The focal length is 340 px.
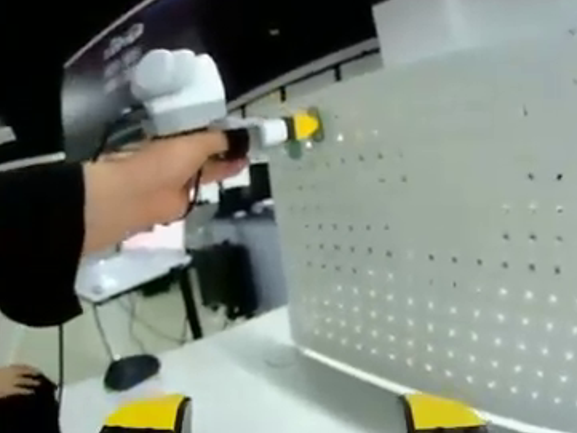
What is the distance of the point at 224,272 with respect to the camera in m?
2.59

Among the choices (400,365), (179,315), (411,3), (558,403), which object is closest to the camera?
(558,403)

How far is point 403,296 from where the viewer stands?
1.120 feet

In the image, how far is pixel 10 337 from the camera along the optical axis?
2505 millimetres

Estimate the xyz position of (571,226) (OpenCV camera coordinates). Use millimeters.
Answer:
(224, 3, 199)

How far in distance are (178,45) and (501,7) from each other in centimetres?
267.5

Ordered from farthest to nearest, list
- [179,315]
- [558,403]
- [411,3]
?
[179,315], [411,3], [558,403]

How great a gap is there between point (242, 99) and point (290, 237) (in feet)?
16.42

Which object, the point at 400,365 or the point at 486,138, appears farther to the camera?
the point at 400,365

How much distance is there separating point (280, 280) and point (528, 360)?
2.33 metres

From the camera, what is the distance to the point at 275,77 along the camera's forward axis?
177.73 inches

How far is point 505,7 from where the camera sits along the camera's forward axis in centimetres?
188.6

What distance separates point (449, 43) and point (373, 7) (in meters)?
0.87

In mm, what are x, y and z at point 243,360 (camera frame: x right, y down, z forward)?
(-71, 225, 494)

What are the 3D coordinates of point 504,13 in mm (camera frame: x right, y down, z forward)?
(1685, -1651, 1917)

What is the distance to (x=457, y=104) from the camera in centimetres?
26.2

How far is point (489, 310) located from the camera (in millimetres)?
265

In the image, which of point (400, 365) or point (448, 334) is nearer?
point (448, 334)

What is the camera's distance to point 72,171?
22.5cm

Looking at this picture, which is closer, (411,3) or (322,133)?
(322,133)

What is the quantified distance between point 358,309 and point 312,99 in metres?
0.26

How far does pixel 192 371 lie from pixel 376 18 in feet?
10.30

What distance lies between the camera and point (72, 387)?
415mm
